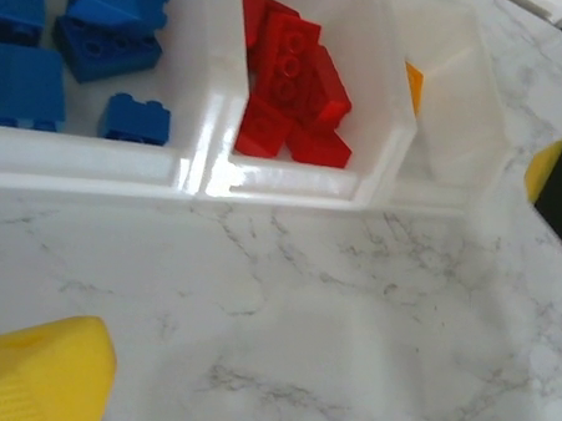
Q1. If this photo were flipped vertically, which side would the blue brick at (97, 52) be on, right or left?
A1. Left.

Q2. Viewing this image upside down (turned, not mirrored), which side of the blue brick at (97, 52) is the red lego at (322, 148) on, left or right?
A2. Left.

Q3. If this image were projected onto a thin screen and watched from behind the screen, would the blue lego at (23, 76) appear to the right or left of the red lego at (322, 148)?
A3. Right.

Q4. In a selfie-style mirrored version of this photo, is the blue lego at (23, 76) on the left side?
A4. No.

